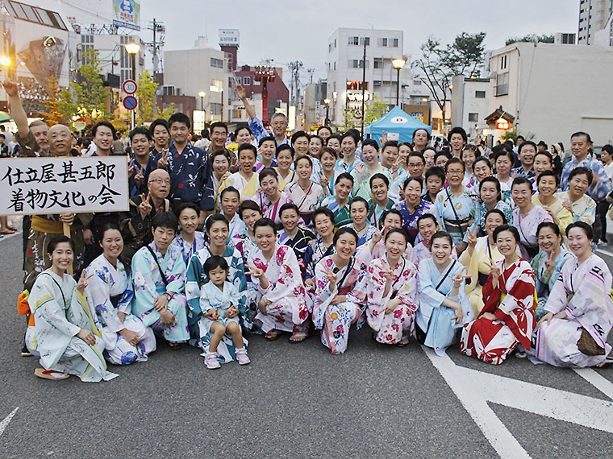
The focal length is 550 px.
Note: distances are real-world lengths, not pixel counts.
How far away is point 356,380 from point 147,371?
5.60 ft

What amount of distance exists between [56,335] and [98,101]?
30.6 m

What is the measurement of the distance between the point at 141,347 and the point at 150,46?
46.5 m

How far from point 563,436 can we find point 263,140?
493 centimetres

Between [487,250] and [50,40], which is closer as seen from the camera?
[487,250]

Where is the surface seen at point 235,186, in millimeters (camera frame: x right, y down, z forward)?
(-838, -507, 6441)

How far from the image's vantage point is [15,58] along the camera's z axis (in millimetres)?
35844

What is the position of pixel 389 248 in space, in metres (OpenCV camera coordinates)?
(0.77, 0.18, 5.13)

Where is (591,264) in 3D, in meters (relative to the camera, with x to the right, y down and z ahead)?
(2.38, 0.29, 4.58)

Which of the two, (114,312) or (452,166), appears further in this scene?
(452,166)

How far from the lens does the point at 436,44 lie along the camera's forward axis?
149 ft

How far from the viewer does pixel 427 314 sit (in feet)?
16.6

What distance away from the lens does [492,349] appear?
15.4ft

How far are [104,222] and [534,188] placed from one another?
4.97 meters

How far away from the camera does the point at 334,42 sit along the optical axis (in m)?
60.7

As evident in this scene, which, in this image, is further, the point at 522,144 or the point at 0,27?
the point at 0,27

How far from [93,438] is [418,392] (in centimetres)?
227

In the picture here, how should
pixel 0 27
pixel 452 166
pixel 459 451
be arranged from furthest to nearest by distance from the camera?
1. pixel 0 27
2. pixel 452 166
3. pixel 459 451

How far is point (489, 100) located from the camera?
37.1m

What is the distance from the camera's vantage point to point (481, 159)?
7.01m

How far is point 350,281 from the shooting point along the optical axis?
5301mm

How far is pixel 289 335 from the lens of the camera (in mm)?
5402

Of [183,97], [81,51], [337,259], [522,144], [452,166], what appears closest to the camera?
[337,259]
